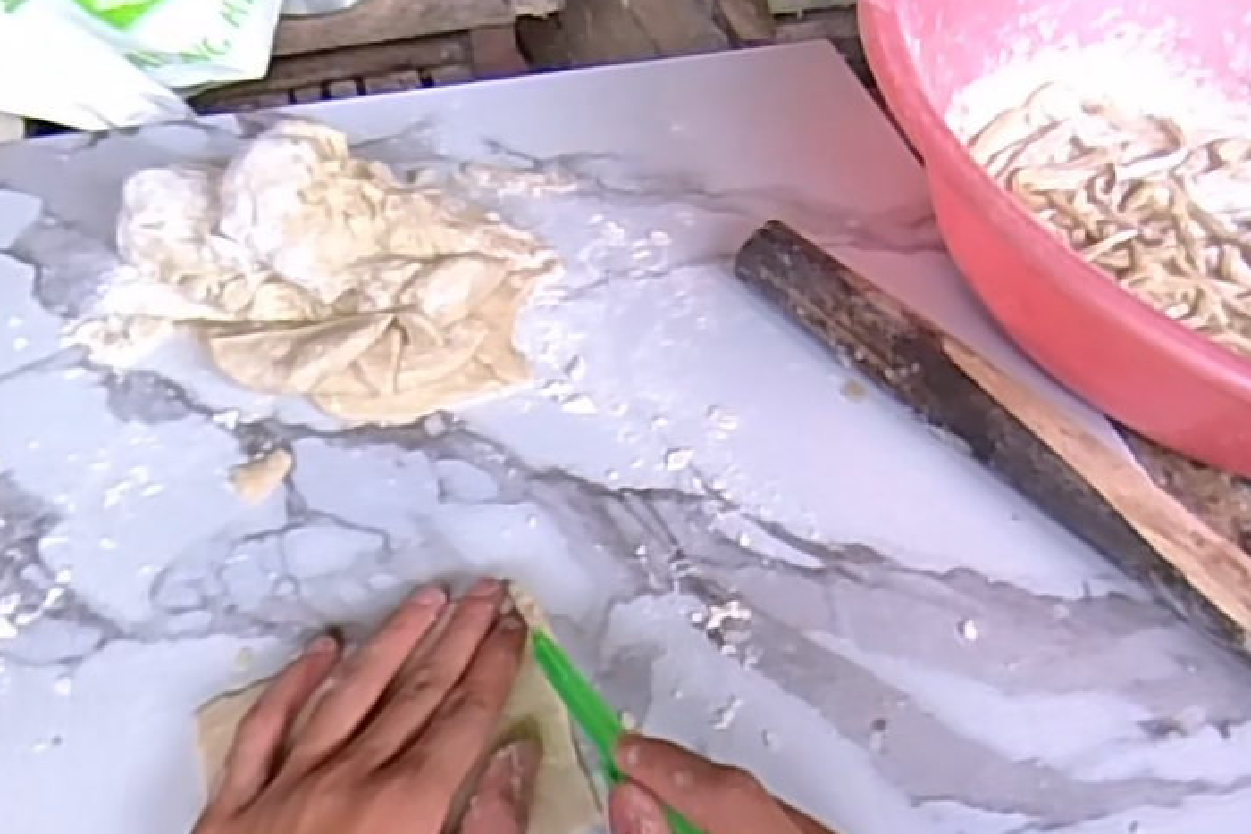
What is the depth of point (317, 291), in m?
0.460
